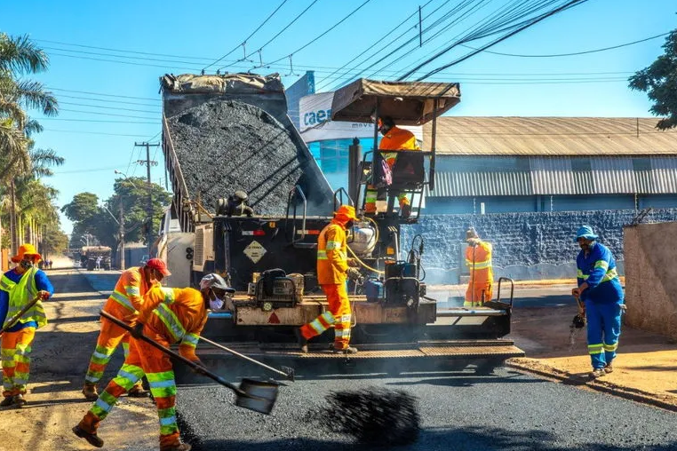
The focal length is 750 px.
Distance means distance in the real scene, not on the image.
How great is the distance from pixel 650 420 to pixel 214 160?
671cm

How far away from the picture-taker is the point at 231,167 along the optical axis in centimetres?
1027

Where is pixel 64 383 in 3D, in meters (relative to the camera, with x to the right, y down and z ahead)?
(-2.77, 1.60, 7.52)

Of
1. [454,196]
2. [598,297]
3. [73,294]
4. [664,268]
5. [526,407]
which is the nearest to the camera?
[526,407]

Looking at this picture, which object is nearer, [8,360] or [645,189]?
[8,360]

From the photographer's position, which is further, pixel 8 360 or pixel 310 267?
pixel 310 267

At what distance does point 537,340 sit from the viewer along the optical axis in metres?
10.7

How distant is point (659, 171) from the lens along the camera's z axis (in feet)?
102

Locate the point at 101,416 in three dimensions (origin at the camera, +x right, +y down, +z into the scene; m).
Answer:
(-1.58, 1.28, 4.97)

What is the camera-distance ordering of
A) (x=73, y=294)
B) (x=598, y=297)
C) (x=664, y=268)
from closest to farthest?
(x=598, y=297) → (x=664, y=268) → (x=73, y=294)

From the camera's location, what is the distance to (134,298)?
6.18m

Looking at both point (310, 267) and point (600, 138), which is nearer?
point (310, 267)

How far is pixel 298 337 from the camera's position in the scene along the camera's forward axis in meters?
7.47

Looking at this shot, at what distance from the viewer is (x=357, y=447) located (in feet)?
16.4

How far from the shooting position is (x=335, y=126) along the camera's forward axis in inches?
1032

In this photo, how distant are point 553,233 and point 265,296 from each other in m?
17.9

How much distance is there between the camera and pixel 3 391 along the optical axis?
693 centimetres

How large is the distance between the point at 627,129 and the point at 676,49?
2117cm

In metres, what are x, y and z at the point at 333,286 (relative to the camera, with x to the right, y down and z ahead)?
(-0.05, 0.59, 7.20)

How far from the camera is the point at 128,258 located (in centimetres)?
6626

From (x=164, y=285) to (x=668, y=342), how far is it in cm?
704

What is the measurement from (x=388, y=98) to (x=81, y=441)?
4.68 meters

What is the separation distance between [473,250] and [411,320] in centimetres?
389
